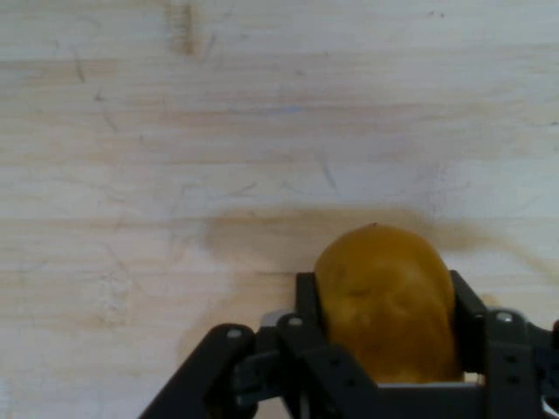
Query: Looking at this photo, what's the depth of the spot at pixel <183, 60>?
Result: 24.1cm.
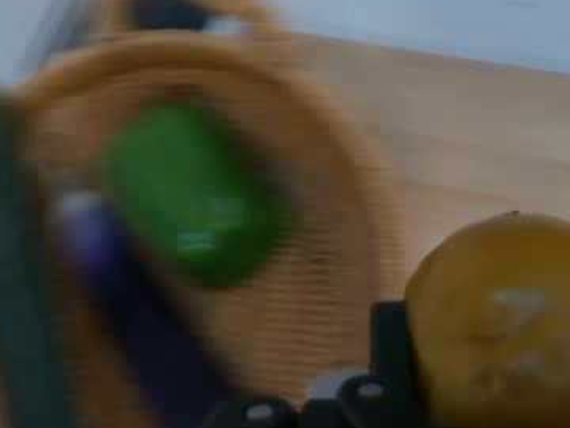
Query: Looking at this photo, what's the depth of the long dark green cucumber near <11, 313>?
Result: 42.9cm.
